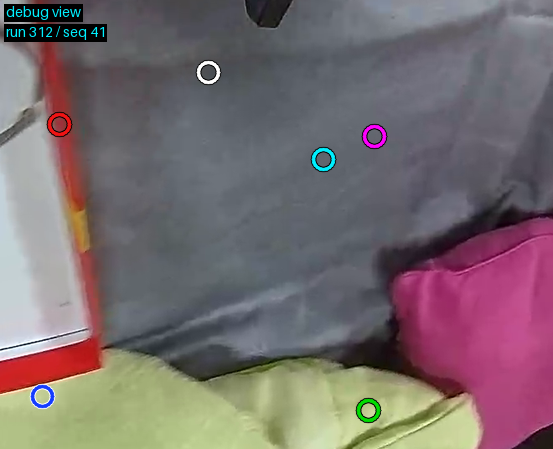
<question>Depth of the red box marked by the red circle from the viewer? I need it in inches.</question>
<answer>6.7 inches</answer>
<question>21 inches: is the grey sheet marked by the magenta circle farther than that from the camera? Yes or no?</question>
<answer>no</answer>
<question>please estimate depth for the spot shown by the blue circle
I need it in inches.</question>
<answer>11.5 inches</answer>
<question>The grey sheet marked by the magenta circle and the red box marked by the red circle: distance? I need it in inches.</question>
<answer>8.0 inches</answer>
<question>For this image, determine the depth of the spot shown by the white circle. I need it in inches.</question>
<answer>8.4 inches</answer>
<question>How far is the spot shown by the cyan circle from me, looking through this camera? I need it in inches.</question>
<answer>12.0 inches</answer>
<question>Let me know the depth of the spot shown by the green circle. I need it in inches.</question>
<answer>14.6 inches</answer>
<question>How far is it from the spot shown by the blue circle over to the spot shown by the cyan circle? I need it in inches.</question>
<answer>9.0 inches</answer>
